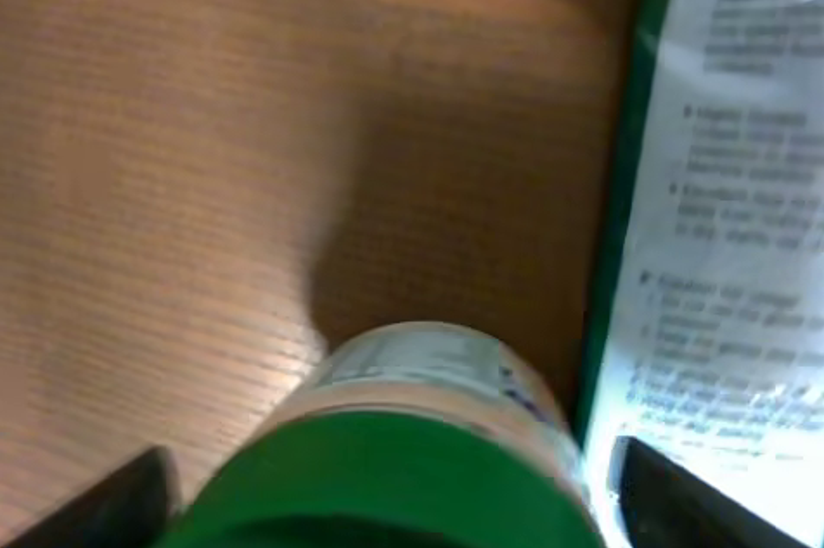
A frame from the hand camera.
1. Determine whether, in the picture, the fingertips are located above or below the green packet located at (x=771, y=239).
below
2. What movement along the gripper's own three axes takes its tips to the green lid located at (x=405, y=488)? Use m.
right: 0.003 meters; up: 0.029 meters; back: 0.029 meters
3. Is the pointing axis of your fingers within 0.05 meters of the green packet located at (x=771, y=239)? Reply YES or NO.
NO
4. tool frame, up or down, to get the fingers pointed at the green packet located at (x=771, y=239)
up
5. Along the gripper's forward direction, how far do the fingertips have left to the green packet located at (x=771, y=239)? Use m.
about 0.027 meters
